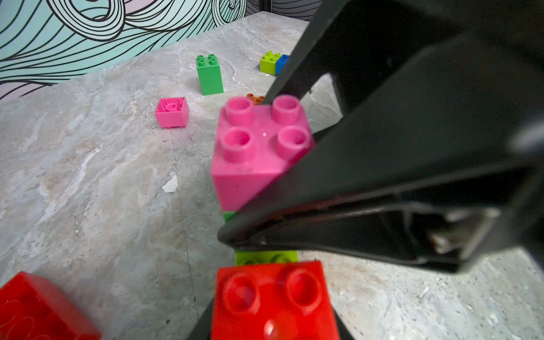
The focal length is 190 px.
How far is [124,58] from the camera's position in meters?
0.399

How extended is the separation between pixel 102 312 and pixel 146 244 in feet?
0.148

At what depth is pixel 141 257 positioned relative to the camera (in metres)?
0.149

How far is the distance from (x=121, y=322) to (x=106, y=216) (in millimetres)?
87

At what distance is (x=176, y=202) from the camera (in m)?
0.181

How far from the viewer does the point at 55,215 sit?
0.561 feet

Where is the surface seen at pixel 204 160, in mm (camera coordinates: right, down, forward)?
(-72, -14, 215)

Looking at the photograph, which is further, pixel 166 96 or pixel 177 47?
pixel 177 47

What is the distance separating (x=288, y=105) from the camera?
0.224 ft

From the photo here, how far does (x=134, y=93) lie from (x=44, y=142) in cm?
12.4

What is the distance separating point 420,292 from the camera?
0.136 metres

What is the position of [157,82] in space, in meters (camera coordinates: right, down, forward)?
(-0.187, -0.145, 0.322)

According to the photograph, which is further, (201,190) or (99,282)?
(201,190)

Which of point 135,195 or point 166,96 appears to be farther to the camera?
point 166,96

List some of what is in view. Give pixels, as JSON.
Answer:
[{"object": "small red brick", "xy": [273, 291]}, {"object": "pink brick", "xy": [258, 147]}]

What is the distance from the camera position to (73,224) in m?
0.165

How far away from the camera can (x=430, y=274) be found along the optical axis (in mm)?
144

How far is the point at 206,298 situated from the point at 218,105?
234mm
